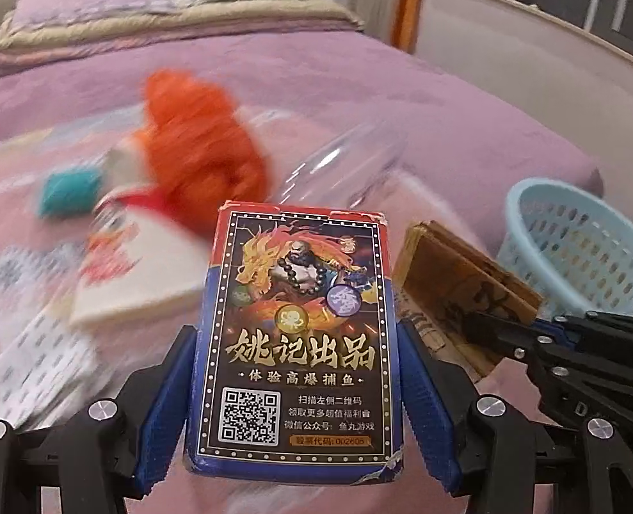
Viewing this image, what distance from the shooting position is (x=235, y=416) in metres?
0.092

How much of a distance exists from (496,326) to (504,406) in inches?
4.22

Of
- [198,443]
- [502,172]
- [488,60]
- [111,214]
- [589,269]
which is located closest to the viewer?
[198,443]

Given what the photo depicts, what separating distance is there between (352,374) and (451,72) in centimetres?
242.0

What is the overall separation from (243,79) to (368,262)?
1066mm

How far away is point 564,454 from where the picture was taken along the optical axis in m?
0.064

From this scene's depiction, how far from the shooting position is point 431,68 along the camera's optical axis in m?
1.429

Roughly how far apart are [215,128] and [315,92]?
869 millimetres

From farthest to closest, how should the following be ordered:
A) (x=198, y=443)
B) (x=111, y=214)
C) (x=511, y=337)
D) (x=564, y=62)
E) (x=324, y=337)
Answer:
(x=564, y=62)
(x=111, y=214)
(x=511, y=337)
(x=324, y=337)
(x=198, y=443)

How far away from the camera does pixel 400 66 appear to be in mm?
1370

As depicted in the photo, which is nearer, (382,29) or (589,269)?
(589,269)

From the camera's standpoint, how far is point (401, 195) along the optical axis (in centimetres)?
33.3

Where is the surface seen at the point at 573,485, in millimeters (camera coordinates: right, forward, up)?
(52, 57, -47)

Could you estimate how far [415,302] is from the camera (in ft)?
0.713

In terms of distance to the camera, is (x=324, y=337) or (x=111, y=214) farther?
(x=111, y=214)

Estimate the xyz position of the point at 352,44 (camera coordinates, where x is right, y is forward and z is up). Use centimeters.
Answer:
(16.4, 152.8, 91.9)

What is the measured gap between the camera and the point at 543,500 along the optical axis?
160 mm

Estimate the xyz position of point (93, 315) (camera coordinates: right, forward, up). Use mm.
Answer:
(-121, 188, -33)

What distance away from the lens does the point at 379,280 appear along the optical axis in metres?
0.119

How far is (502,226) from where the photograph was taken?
67.2 centimetres

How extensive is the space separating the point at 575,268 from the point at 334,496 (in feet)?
1.677

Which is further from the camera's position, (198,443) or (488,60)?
(488,60)

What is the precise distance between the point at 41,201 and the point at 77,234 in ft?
0.134
